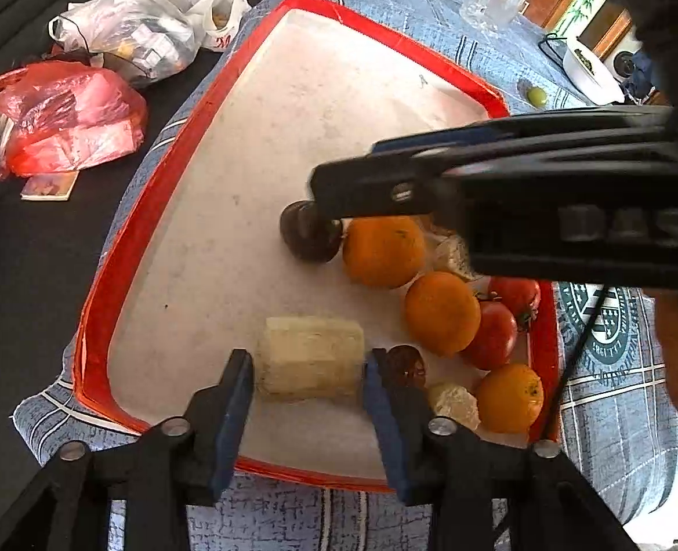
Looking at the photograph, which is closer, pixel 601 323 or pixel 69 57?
pixel 601 323

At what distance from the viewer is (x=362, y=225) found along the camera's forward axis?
14.4cm

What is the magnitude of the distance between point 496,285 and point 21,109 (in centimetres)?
62.3

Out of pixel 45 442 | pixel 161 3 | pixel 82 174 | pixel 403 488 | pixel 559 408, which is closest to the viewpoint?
pixel 403 488

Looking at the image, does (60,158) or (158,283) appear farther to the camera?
(60,158)

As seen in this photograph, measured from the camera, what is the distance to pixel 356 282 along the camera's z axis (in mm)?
160

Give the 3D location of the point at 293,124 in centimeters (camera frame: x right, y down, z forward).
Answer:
(-2.4, -8.4, 18.5)

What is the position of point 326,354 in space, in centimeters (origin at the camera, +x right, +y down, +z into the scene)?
(-0.4, 2.4, 10.8)

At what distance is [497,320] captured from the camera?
155 millimetres

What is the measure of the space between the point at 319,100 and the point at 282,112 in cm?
3.0

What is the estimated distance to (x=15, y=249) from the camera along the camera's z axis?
389 millimetres

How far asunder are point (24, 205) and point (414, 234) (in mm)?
617

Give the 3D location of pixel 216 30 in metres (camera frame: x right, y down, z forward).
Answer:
(-0.259, -0.542, 0.620)

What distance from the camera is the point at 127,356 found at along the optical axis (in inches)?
4.30

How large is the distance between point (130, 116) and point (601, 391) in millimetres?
679

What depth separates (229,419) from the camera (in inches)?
3.21

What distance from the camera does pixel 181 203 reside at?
142mm

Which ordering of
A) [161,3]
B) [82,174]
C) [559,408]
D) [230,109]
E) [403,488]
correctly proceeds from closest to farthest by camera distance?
1. [403,488]
2. [559,408]
3. [230,109]
4. [82,174]
5. [161,3]

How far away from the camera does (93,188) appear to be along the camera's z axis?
46.5 cm

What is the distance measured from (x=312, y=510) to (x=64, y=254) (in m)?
0.520

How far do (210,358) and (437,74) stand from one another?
27.6 cm

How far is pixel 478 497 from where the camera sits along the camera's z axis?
0.055 metres

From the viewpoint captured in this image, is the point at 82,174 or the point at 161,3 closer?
the point at 82,174
